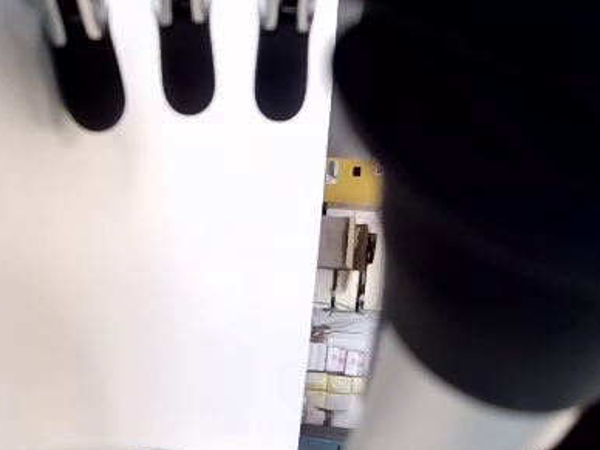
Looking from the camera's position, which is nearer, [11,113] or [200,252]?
[11,113]

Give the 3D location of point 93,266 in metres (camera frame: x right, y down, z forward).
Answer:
(-0.043, 0.008, 0.130)

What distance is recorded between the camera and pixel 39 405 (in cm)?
10.7

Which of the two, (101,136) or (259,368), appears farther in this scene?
(259,368)

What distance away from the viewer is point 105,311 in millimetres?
138

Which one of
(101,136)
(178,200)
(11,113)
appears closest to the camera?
(11,113)

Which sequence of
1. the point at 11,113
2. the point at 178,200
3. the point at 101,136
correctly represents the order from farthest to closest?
the point at 178,200 → the point at 101,136 → the point at 11,113

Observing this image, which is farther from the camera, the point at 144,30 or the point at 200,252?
the point at 200,252

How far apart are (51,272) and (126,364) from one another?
0.153 ft

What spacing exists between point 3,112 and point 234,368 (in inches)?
8.12

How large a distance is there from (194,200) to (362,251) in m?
3.358

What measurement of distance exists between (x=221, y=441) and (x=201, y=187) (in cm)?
12.0

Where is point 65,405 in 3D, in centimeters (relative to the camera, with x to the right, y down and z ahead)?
(-4.6, 3.5, 11.8)

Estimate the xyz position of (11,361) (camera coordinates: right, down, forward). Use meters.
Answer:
(-0.048, 0.022, 0.098)

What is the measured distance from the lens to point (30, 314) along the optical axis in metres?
0.105

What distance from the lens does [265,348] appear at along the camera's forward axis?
0.360 meters

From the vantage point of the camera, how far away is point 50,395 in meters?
0.111

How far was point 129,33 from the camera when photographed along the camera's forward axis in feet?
0.460

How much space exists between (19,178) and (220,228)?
144 mm

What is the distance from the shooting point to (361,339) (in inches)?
146.98

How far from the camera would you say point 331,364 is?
12.157ft

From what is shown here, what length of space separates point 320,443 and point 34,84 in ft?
10.952

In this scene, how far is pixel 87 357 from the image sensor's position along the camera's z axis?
12.9 centimetres
